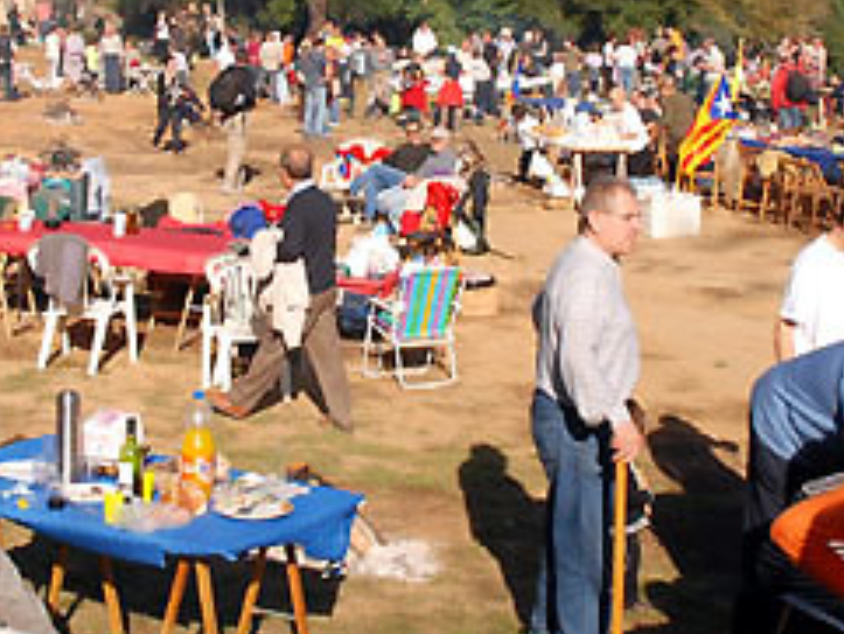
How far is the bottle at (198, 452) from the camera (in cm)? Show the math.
Opposite edges: (198, 393), (197, 512)
Physical size: about 37.5 cm
Size in pixels = sqrt((198 - 197)^2 + (512 - 393)^2) = 119 px
Focal length: about 1680 px
Depth = focal length * physical size / size in pixels = 1680 * 37.5 / 119 = 529.4 cm
